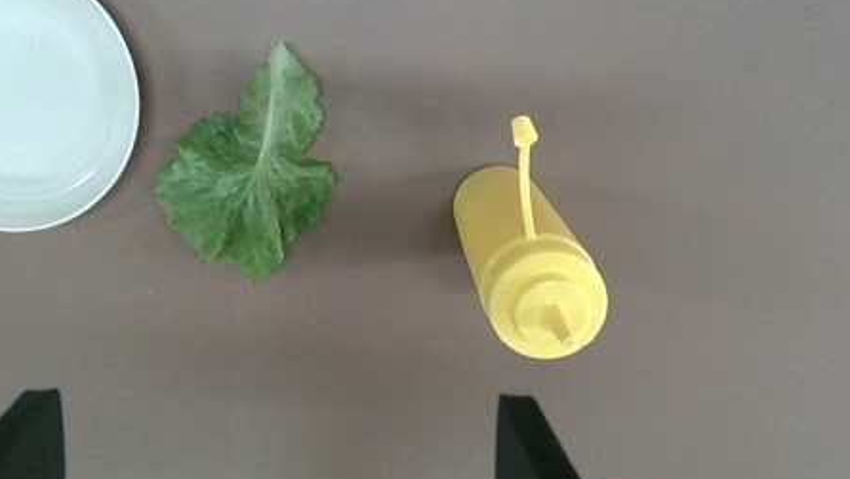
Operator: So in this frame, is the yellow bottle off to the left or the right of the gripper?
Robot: right
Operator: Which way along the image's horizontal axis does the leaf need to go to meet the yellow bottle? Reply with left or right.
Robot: right
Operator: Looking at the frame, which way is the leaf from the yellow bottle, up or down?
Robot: up
